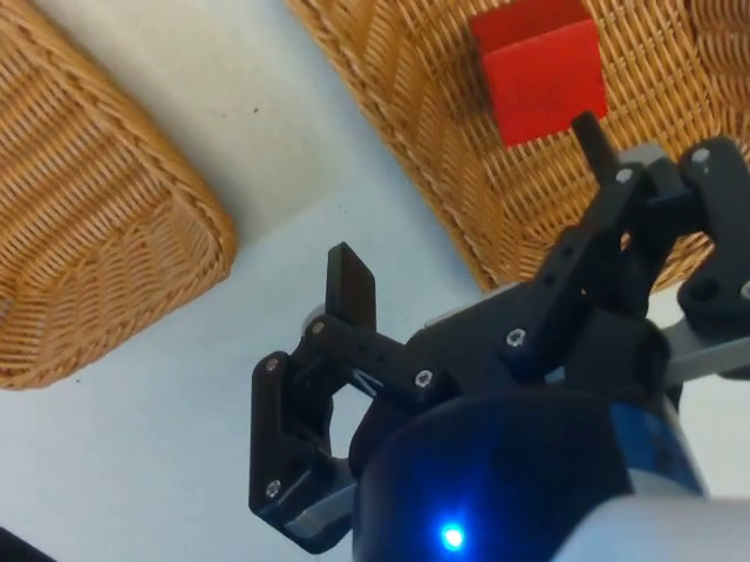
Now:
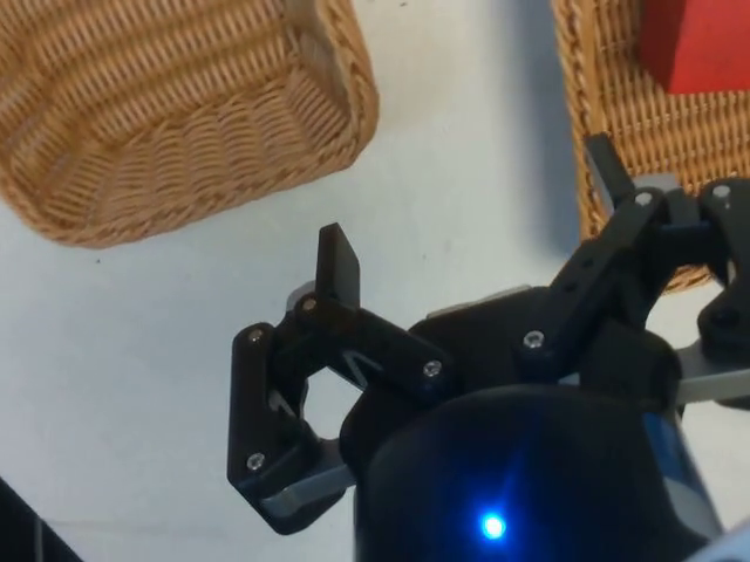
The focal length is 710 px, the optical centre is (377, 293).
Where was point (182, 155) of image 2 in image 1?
[98, 288]
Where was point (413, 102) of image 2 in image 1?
[298, 190]
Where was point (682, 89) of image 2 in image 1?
[519, 138]
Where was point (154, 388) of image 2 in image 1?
[169, 474]
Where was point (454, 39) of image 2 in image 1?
[313, 128]
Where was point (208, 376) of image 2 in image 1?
[212, 456]
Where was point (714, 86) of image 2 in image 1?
[548, 128]
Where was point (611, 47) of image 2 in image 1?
[462, 102]
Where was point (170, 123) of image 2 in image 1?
[87, 260]
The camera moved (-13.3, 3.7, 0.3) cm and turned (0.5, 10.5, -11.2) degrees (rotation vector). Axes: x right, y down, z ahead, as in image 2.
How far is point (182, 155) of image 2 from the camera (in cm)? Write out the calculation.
In image 1: (98, 288)
Lens distortion: small
Corrected for the turn = (98, 288) rotated by (-0.5, -10.5, 11.2) degrees = (-58, 221)
Disparity in x = -58 − 182 = -240 px
Pixels from centre = -58 − 377 = -435 px
Depth = (focal length × move right − pixels from centre × move ahead) ÷ disparity = (710 × (-13.3) − (-435) × 0.3) ÷ (-240) = (-9443 − (-130.5)) ÷ (-240) = -9312.5 ÷ (-240) = 38.8 cm
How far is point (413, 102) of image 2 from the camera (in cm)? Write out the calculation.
In image 1: (298, 190)
Lens distortion: small
Corrected for the turn = (298, 190) rotated by (-0.5, -10.5, 11.2) degrees = (185, 166)
Disparity in x = 185 − 413 = -228 px
Pixels from centre = 185 − 377 = -192 px
Depth = (focal length × move right − pixels from centre × move ahead) ÷ disparity = (710 × (-13.3) − (-192) × 0.3) ÷ (-228) = (-9443 − (-57.6)) ÷ (-228) = -9385.4 ÷ (-228) = 41.2 cm
